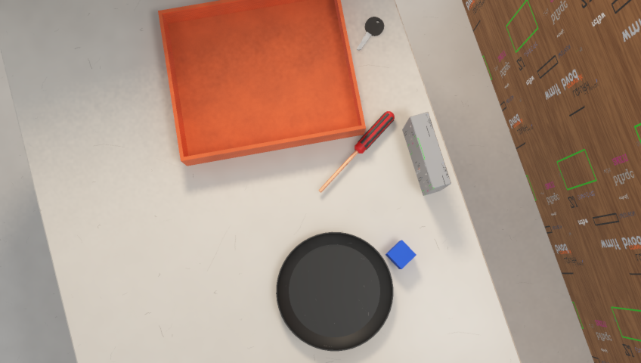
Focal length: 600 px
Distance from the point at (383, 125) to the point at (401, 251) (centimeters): 16.3
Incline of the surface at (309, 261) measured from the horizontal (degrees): 0
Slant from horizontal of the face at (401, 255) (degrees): 0
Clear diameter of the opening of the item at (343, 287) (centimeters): 14.2
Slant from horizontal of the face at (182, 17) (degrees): 89
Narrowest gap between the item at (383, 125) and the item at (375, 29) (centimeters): 9.2
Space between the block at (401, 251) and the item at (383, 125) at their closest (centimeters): 11.2
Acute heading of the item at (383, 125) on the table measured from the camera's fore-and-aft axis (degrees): 41
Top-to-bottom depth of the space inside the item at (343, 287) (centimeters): 1.3
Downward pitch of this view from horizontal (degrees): 82
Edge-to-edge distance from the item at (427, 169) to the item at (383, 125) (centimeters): 1.5
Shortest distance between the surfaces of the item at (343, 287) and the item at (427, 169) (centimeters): 9.3
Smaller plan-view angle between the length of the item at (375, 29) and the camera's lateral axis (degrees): 46
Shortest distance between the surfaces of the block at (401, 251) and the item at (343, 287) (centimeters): 0.6
